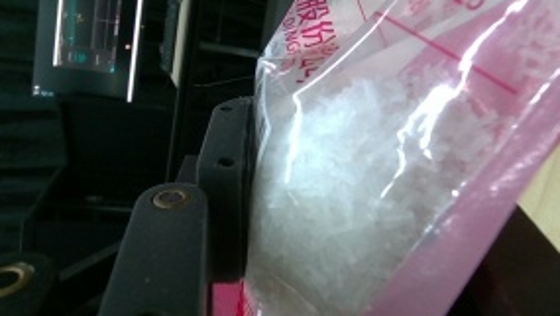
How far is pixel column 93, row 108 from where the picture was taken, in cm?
170.3 cm or so.
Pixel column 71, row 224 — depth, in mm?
1577 mm.
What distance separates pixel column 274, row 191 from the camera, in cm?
I'd say 7.9 cm.
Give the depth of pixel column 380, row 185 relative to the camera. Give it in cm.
6.8 cm, roughly.
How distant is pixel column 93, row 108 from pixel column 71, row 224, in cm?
Close to 46.2 cm.
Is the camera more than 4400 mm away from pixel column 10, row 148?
nope
